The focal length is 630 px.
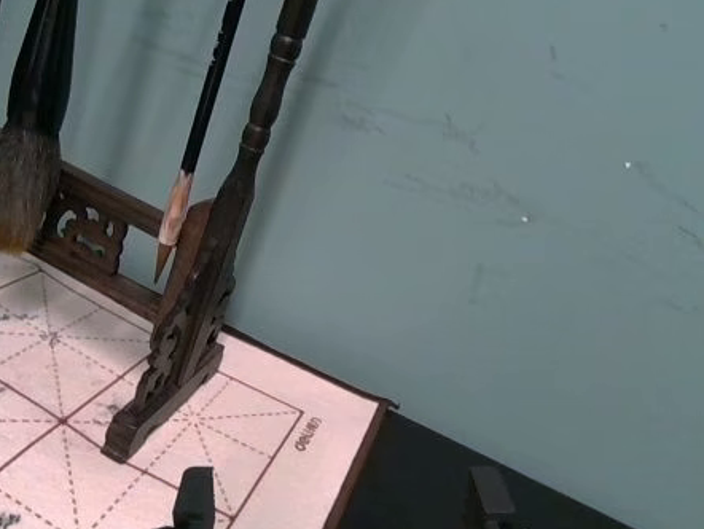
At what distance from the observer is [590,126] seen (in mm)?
362

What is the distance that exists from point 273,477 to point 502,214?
0.204 metres

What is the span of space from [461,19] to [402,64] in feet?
0.131

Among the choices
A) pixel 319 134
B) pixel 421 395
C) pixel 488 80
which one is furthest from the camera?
pixel 421 395

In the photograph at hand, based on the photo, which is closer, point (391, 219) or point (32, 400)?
point (32, 400)

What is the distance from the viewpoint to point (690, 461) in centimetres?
40.3

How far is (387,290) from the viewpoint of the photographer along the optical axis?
1.366 feet

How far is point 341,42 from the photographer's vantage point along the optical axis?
379 millimetres

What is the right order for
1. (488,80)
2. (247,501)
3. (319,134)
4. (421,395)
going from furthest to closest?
(421,395) → (319,134) → (488,80) → (247,501)

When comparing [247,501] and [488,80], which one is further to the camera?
[488,80]

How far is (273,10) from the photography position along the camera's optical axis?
0.384 m

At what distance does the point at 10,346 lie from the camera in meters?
0.337

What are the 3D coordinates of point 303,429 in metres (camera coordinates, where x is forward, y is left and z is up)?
(0.373, 0.029, -0.099)

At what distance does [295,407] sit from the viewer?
38.9cm

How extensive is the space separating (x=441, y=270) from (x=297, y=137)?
0.125 meters

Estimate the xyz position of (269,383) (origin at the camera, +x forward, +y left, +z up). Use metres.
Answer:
(0.402, 0.053, -0.077)

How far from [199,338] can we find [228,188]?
0.280 feet

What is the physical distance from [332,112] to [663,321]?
235 mm

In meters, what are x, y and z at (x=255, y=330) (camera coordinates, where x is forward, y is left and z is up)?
(0.444, 0.069, -0.047)

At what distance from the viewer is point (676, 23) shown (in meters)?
0.339

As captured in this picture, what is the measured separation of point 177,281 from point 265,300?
129 mm

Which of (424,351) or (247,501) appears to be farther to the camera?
(424,351)

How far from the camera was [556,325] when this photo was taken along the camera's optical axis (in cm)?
39.9
